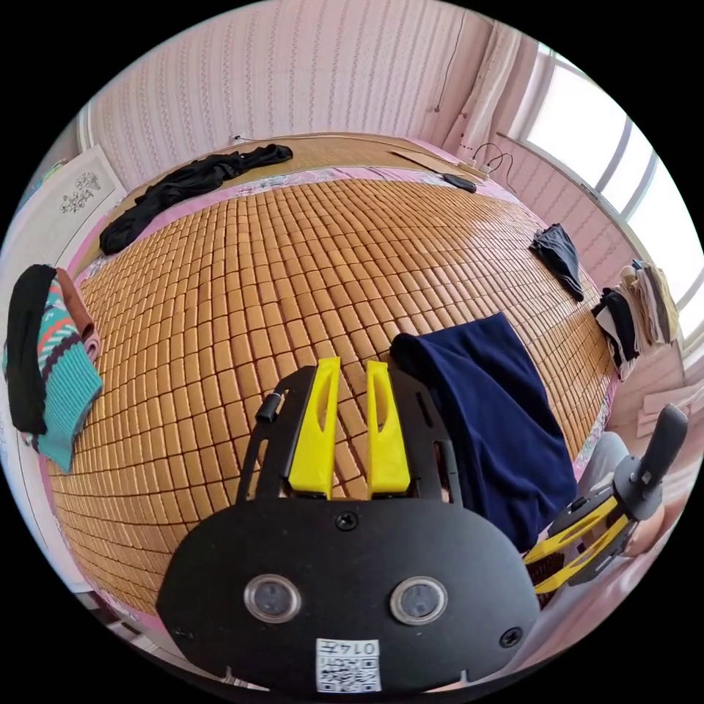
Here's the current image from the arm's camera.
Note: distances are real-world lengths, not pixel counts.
Input: Compute the norm of the vector from the point at [486, 250] to the point at [208, 427]. No need to be exact. Tell me briefly.
Output: 60 cm
Input: I want the depth gap: how far behind the point at [208, 427] is the point at [471, 255]? No need to be exact. Tell me briefly.
Output: by 17 cm
Input: What's the distance from my viewpoint to the point at [269, 203]? No need to be exact. Answer in a sentence.
Output: That's 37 cm.
Input: Estimate the distance between the camera and the point at [373, 314]. No need to be exact. Tell me briefly.
Output: Roughly 27 cm from the viewpoint.
Input: Who's closer to the camera, the point at [486, 250] or the point at [470, 298]? Answer in a sentence.
Output: It's the point at [470, 298].
Input: Let me check the distance from the point at [269, 203] to the point at [470, 298]. No need to be exact. Tell me briefly.
Output: roughly 47 cm
Input: Please tell me the depth of the point at [270, 351] as seen from the camera. No need to be exact. Tell me briefly.
Output: Roughly 23 cm.
Input: For the log: distance between the point at [270, 351] and the point at [471, 255]? No need to be exact. Answer in a sentence.
Output: They're about 42 cm apart.
